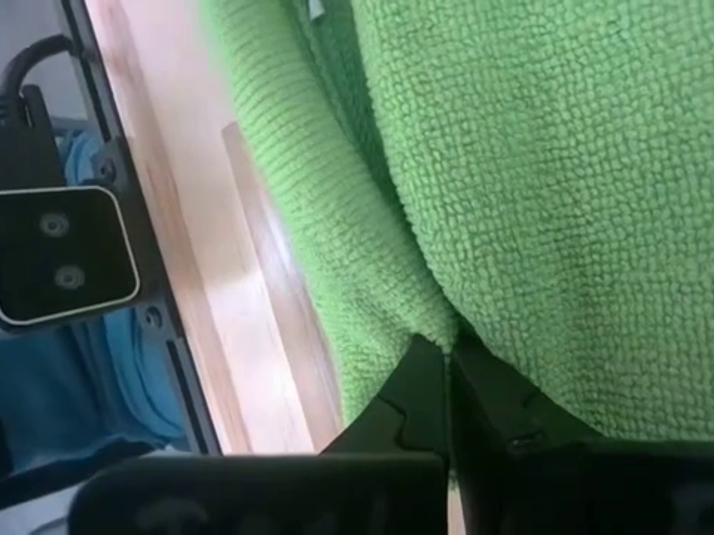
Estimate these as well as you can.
**Question:** How far does the lime-green microfibre towel @ [625, 208] lie from the point of view of this shot? Round it.
**Answer:** ~8 cm

**Question:** How far does the spot at pixel [670, 385] lie from the point of view of this shot? Round it.
**Answer:** ~8 cm

**Question:** How far does the spot at pixel [399, 222] lie from the point of view of this shot? Round it.
**Answer:** ~10 cm

**Question:** How far does the spot at pixel [673, 214] lie from the point of view of this shot? Round it.
**Answer:** ~8 cm

**Question:** How far does the spot at pixel [646, 55] lie from the point of view of this shot? Round it.
**Answer:** ~8 cm

**Question:** How far does the spot at pixel [81, 131] lie from the point of view of this shot? Round it.
**Answer:** ~20 cm

**Question:** I need to know if the spot at pixel [616, 375] is closer than 6 cm to the camera.
**Answer:** No

